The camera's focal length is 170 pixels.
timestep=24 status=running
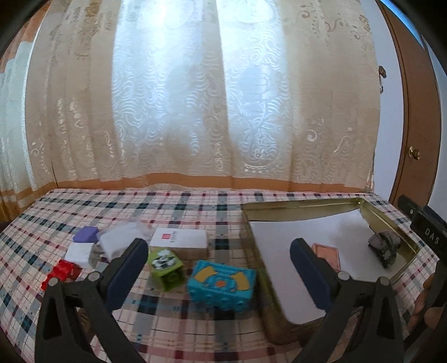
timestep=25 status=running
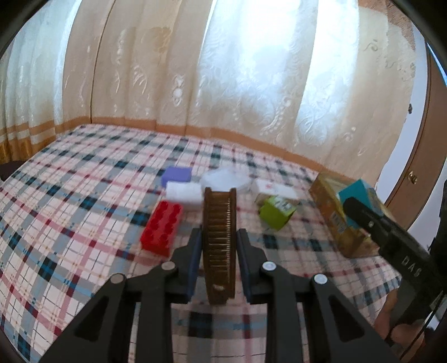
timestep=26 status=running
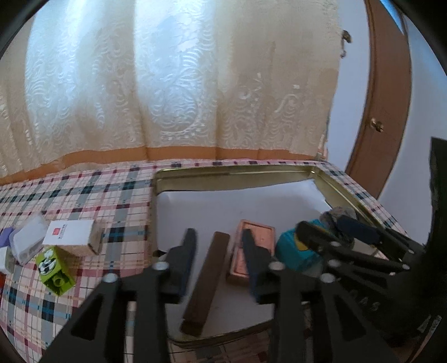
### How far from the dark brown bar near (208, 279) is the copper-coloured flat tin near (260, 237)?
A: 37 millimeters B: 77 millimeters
B: 77 millimeters

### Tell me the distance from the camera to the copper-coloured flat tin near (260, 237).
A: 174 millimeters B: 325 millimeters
A: 174 millimeters

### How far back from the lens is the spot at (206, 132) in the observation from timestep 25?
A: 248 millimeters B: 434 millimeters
B: 434 millimeters

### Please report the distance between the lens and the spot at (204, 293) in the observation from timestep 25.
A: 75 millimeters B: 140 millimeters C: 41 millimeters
B: 140 millimeters

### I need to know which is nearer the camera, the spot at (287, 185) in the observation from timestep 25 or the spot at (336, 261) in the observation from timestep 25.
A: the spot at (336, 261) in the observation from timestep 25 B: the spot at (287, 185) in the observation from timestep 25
A: the spot at (336, 261) in the observation from timestep 25

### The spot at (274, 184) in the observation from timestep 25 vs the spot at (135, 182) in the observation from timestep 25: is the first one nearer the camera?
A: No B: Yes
A: No

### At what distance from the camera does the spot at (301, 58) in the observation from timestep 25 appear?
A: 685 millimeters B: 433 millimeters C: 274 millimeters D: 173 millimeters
C: 274 millimeters

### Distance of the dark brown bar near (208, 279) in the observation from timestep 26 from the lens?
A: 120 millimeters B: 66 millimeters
A: 120 millimeters

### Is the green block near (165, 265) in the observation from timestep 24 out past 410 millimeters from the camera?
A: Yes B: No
B: No

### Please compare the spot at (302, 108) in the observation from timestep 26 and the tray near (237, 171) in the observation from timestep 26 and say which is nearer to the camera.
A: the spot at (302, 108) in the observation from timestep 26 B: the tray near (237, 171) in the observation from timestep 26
B: the tray near (237, 171) in the observation from timestep 26

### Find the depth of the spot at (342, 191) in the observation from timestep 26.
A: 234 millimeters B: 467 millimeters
A: 234 millimeters

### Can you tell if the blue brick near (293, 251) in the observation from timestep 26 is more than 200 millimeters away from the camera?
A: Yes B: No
B: No

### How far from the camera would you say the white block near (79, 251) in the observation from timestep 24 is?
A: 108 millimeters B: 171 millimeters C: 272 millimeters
B: 171 millimeters

